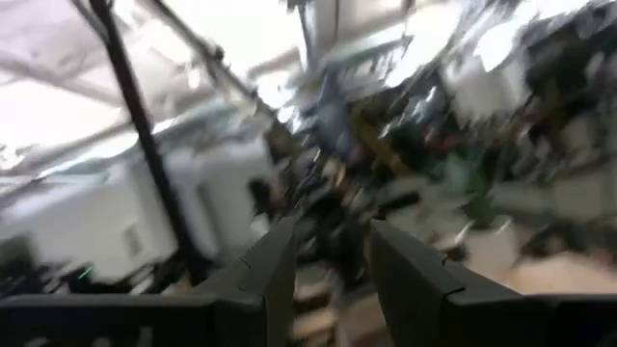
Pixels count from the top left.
1. Check: pixel column 523, row 40 nearer than 4 ft to camera? Answer in JSON.
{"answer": false}
2. Pixel column 554, row 24 further away than pixel column 92, row 220? Answer in JSON.
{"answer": false}
3. is pixel column 580, row 55 further away than 20 ft from cam
Answer in JSON.
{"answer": false}
4. I want to know how far pixel column 183, row 173 is from the camera. Give it in feet. Answer in JSON.
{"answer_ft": 13}
5. What's the z-distance of pixel column 515, row 246 from the camera in feet? Answer in JSON.
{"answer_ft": 2}
6. For this image, determine the depth of pixel column 486, row 69. Give it in feet. Answer in JSON.
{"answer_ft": 11}
7. Measure the straight-line distance from pixel column 554, row 24 to pixel column 515, row 246. Give it in feet. Answer in JSON.
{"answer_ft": 12}
